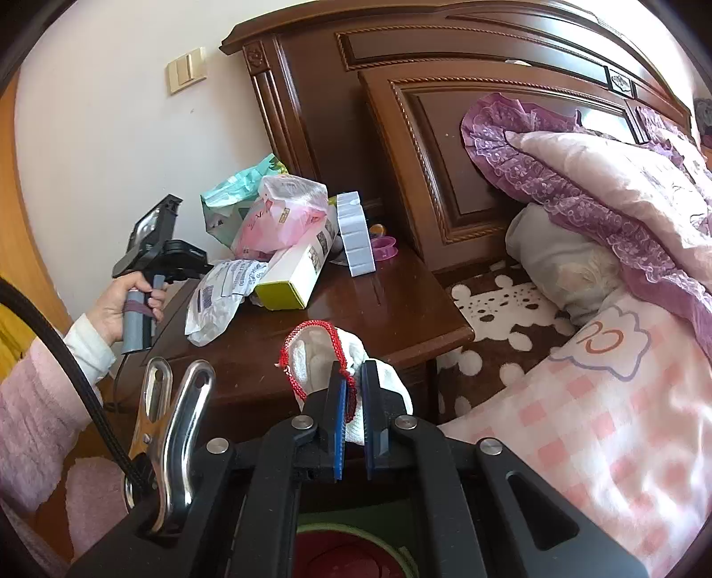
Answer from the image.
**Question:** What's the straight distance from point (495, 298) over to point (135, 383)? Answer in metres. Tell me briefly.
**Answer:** Close to 0.47 m.

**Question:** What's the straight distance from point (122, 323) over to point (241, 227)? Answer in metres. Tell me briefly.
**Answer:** Close to 0.20 m.

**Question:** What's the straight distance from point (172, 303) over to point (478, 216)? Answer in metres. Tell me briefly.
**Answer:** Close to 0.54 m.

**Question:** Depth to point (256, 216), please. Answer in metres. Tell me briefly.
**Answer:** Estimated at 0.30 m.

